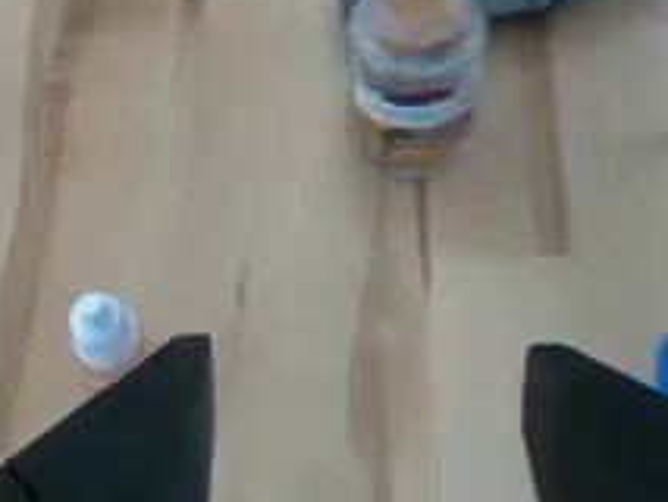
<question>Check whether the distance from the camera to the spot at <265, 95> exceeds 140 millimeters.
Options: No | Yes</question>
<answer>Yes</answer>
<question>Depth to the spot at <355, 133>, please.
Options: 326 millimeters | 149 millimeters | 221 millimeters | 101 millimeters</question>
<answer>326 millimeters</answer>
<question>In terms of depth, which comes first from the camera: the spot at <29, 111> or the spot at <101, 374>?
Options: the spot at <101, 374> | the spot at <29, 111></question>
<answer>the spot at <101, 374></answer>
<question>What's the as-the-crow-flies distance from the spot at <653, 155> to the spot at <249, 249>?
Options: 244 millimeters | 447 millimeters | 133 millimeters | 820 millimeters</question>
<answer>133 millimeters</answer>
<question>Has the spot at <249, 249> got more than 100 millimeters of space between it and the camera?
Options: No | Yes</question>
<answer>Yes</answer>
